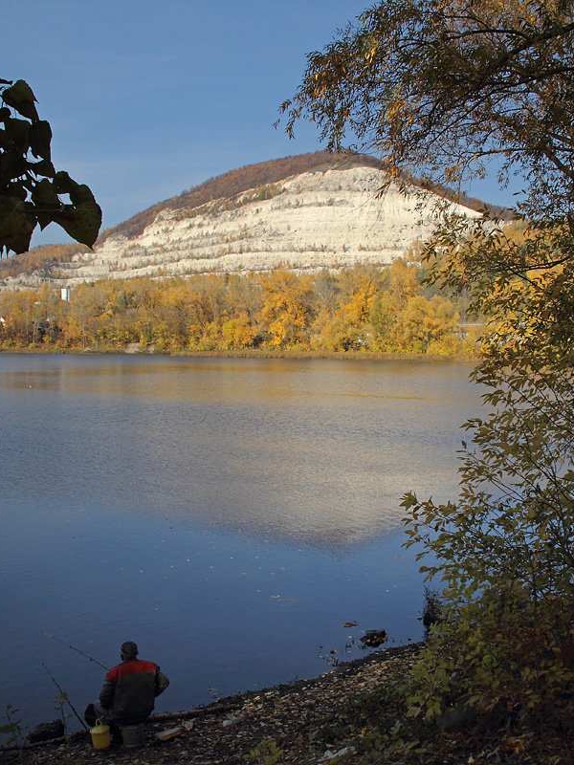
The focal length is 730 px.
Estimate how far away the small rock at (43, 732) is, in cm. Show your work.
Opposite edges: (26, 736), (65, 726)
Physical size ≈ 36.3 cm
Apparent size = √((65 - 26)² + (736 - 726)²) = 40 px
Distance from the camera = focal length × physical size / apparent size = 730 × 36.3 / 40 = 662.5 cm
